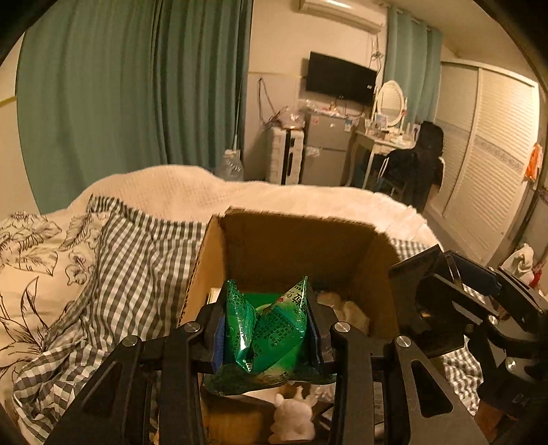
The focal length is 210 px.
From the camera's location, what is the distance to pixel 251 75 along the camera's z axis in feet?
5.225

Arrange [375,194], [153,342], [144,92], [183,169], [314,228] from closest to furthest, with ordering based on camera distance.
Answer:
[153,342] → [314,228] → [183,169] → [375,194] → [144,92]

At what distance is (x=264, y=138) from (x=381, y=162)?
116.6 cm

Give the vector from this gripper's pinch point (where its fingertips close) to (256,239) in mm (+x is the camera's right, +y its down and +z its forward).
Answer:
(-13, -29, 162)

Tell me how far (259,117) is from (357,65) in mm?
1192

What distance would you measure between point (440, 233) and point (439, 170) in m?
0.963

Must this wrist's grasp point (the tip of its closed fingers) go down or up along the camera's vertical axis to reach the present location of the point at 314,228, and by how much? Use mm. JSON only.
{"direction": "up", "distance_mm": 44}

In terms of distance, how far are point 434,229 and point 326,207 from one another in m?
2.090

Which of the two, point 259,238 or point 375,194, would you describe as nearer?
point 259,238

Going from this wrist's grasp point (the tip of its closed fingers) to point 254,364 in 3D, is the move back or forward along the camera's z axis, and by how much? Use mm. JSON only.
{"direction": "back", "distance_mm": 53}

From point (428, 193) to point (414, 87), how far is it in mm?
1454

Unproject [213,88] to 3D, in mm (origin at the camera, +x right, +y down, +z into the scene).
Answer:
(-506, -1428, 1656)

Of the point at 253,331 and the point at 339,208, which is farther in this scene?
the point at 339,208

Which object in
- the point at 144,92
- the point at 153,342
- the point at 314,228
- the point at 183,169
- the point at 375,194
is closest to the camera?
the point at 153,342

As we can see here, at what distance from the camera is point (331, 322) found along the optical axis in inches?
3.29

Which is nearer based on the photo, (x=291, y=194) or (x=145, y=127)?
(x=291, y=194)

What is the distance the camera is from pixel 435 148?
1.685 m

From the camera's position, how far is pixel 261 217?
274mm

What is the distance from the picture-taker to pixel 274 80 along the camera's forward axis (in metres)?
1.630

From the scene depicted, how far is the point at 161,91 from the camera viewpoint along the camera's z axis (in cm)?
156.4

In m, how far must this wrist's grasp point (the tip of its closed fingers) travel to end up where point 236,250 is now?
0.181

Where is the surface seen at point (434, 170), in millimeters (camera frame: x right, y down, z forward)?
(1274, -484, 1156)

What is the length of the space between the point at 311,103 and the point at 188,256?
1990 millimetres

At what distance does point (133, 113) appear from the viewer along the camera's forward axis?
1304mm

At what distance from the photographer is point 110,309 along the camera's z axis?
224mm

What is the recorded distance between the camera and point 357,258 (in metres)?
0.300

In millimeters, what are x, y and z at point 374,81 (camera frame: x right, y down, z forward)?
(1137, -1594, 1547)
